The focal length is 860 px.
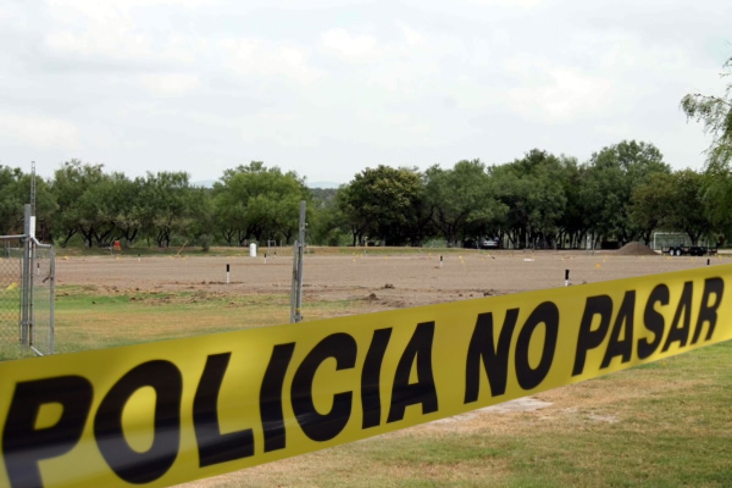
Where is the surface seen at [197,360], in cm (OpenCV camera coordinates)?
(-65, 45, 335)

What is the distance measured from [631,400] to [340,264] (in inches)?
1842

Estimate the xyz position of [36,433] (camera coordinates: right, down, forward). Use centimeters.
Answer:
(-111, 64, 292)

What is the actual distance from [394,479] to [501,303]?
6.06 feet

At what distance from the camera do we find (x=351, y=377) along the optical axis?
13.0ft

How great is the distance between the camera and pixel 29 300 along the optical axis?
1280cm

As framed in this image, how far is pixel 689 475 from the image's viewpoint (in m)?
5.89

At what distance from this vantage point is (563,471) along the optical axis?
596cm

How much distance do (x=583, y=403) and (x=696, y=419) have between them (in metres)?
1.19

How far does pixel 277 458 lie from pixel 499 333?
1494 mm

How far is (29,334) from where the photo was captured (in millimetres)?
12867

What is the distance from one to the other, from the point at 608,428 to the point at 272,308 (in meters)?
15.5

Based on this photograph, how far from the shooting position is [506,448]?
670 centimetres

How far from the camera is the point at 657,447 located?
663 centimetres

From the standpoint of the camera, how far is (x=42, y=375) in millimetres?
2900

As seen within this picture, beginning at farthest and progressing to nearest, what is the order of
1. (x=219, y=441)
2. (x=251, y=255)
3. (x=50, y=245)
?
(x=251, y=255), (x=50, y=245), (x=219, y=441)

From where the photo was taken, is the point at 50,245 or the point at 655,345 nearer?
the point at 655,345

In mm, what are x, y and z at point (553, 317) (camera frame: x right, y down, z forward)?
(1068, 420, 4906)

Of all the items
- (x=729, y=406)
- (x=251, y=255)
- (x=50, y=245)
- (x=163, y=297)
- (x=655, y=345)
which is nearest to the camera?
(x=655, y=345)

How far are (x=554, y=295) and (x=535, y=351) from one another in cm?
35

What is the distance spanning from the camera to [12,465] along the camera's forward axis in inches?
112

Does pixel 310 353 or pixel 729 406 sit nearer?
pixel 310 353

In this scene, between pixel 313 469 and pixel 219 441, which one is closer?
pixel 219 441
